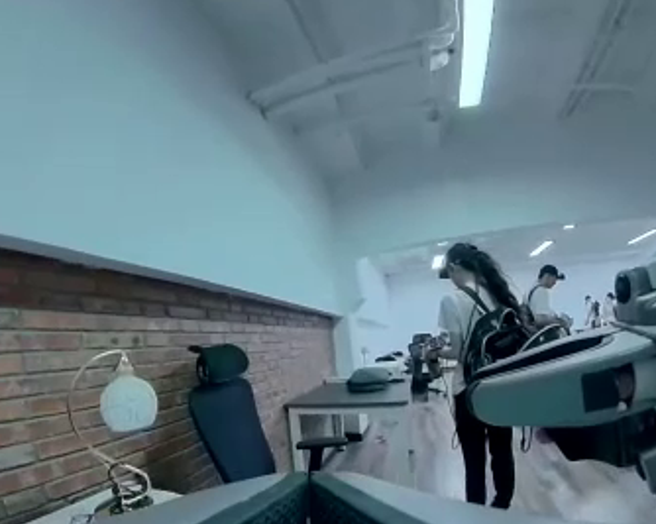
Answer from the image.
Input: Give me the range from the camera to the spot at pixel 162,360. Give it in inches.
Output: Approximately 37.8 inches
Input: Taking the spot at pixel 240,426 as the closer one, how much farther is the spot at pixel 582,265 (inches)?
Output: Approximately 129.6 inches
Input: Measure how far the spot at pixel 240,426 and the spot at pixel 376,517 are from each other. Give it in inches.
Output: Approximately 45.4 inches
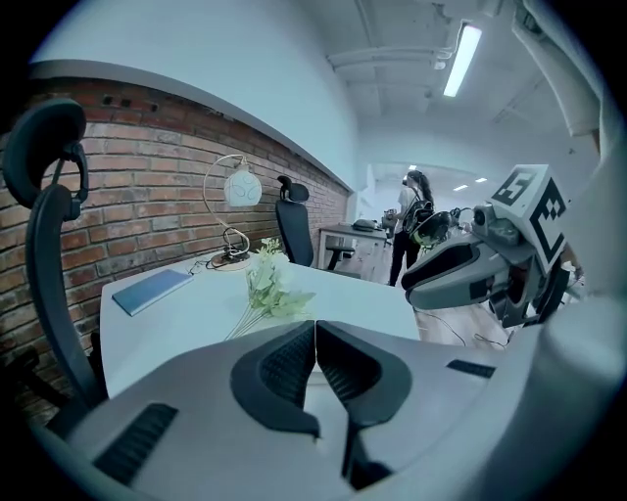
Input: Give me the range from the camera to the spot at pixel 274,222. Give it in inches.
Output: Approximately 41.6 inches
Input: Taking the spot at pixel 342,139 as the closer one, how much farther is the spot at pixel 382,268 (inches)?
Output: Approximately 41.8 inches
Input: Measure how far the spot at pixel 342,139 and the spot at pixel 304,155 are from each other. Give it in inches.
Output: Approximately 40.3 inches
